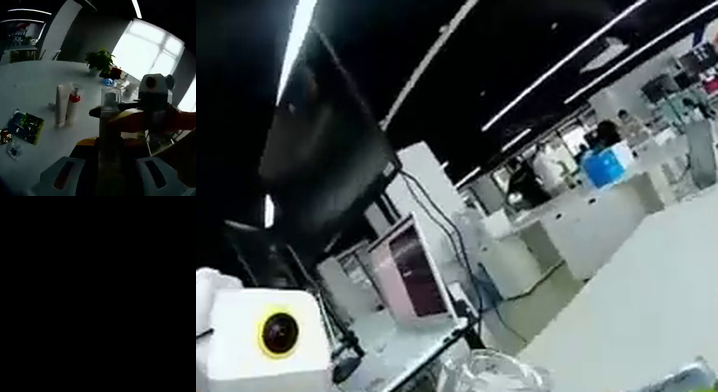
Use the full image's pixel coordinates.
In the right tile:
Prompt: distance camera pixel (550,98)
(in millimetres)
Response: About 5448 mm.

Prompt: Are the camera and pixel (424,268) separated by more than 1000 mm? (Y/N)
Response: N.

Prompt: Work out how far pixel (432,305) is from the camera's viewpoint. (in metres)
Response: About 0.73 m.

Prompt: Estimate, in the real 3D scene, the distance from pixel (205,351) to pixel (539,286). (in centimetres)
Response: About 377 cm.

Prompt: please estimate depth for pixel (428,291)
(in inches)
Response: About 29 in.

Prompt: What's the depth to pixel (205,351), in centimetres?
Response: About 14 cm.

